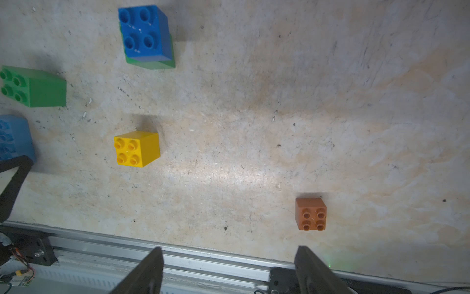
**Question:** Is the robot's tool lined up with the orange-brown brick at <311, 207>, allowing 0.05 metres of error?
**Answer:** No.

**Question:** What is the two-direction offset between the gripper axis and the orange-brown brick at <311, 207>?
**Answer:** Right by 0.094 metres, down by 0.053 metres.

